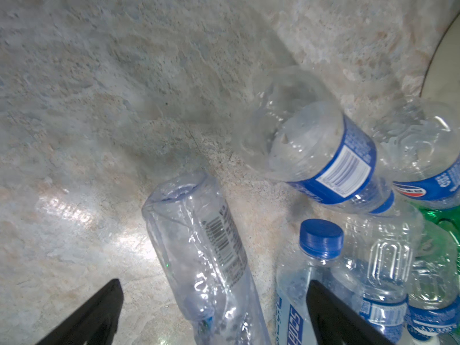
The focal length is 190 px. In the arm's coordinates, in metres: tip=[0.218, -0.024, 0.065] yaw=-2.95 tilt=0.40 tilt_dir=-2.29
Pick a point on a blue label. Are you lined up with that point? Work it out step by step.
Blue label: at (441, 186)
Where the gripper would land: (203, 268)
Gap right in the picture: about 0.221 m
Gap up in the picture: about 0.026 m
Picture right, in the arm's axes = (cos(yaw), sin(yaw)) = (cos(-2.95), sin(-2.95)) = (-0.982, -0.190)
Picture up, in the arm's axes = (-sin(yaw), cos(yaw)) = (0.190, -0.982)
Move = gap right * picture right + gap up * picture up = 0.221 * (-0.982, -0.190) + 0.026 * (0.190, -0.982) = (-0.212, -0.068) m
Goal = tip + move = (0.218, -0.024) + (-0.212, -0.068) = (0.006, -0.092) m
Distance to move = sqrt((-0.212)^2 + (-0.068)^2) = 0.223 m
Lined up (within 0.02 m)? 0.223 >= 0.02, so no
